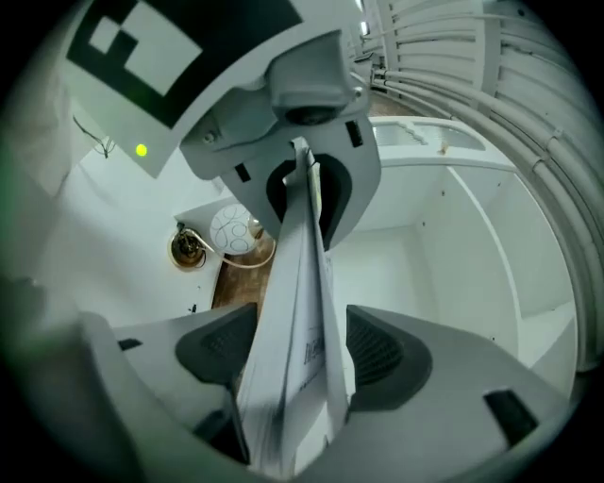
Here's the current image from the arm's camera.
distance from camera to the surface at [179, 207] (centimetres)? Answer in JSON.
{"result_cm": 44.5}
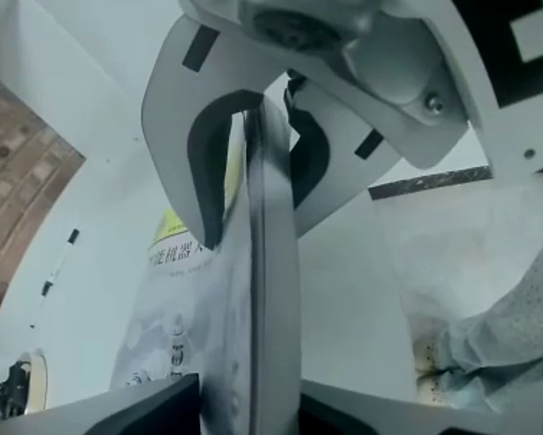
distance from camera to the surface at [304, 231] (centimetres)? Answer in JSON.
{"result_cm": 13.2}
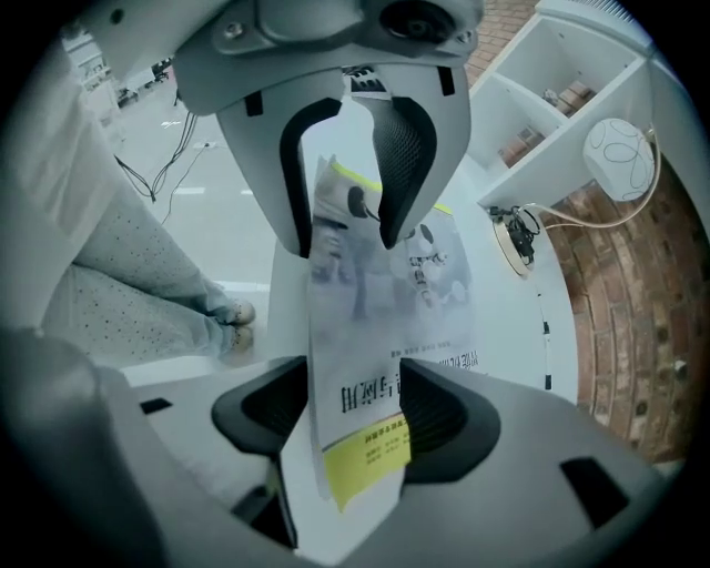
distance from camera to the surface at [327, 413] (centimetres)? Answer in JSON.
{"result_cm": 8.3}
